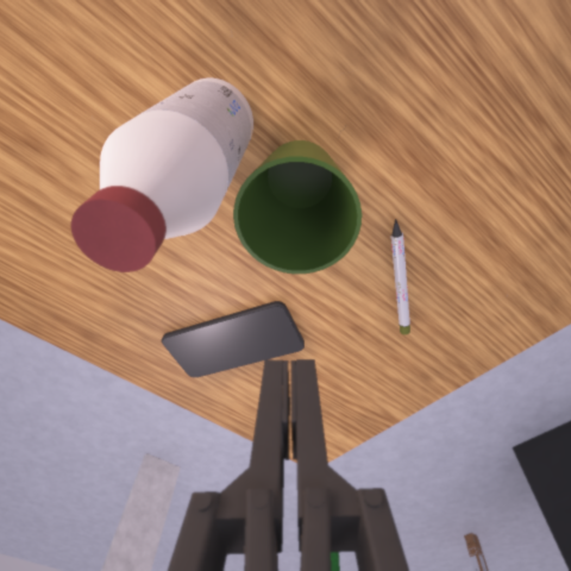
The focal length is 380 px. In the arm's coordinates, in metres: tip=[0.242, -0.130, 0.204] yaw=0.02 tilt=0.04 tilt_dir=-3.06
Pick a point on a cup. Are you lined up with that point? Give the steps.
Cup: at (297, 211)
Where the gripper would land: (300, 189)
Gap right in the picture: about -0.002 m
Gap up in the picture: about -0.017 m
Picture right, in the arm's axes = (cos(yaw), sin(yaw)) = (cos(0.02), sin(0.02)) = (1.000, 0.020)
Picture up, in the arm's axes = (-sin(yaw), cos(yaw)) = (-0.020, 1.000)
Move = gap right * picture right + gap up * picture up = -0.002 * (1.000, 0.020) + (-0.017) * (-0.020, 1.000) = (-0.002, -0.017) m
New position = tip + move = (0.242, -0.130) + (-0.002, -0.017) = (0.240, -0.147) m
Distance to move = sqrt((-0.002)^2 + (-0.017)^2) = 0.017 m
Lined up (within 0.02 m)? 0.017 < 0.02, so yes
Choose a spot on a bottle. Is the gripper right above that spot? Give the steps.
Bottle: at (164, 174)
Where the gripper would land: (300, 189)
Gap right in the picture: about -0.052 m
Gap up in the picture: about 0.065 m
Picture right, in the arm's axes = (cos(yaw), sin(yaw)) = (cos(0.02), sin(0.02)) = (1.000, 0.020)
Picture up, in the arm's axes = (-sin(yaw), cos(yaw)) = (-0.020, 1.000)
Move = gap right * picture right + gap up * picture up = -0.052 * (1.000, 0.020) + 0.065 * (-0.020, 1.000) = (-0.053, 0.064) m
New position = tip + move = (0.242, -0.130) + (-0.053, 0.064) = (0.189, -0.066) m
Distance to move = sqrt((-0.053)^2 + 0.064^2) = 0.083 m
Lined up (within 0.02 m)? 0.083 >= 0.02, so no
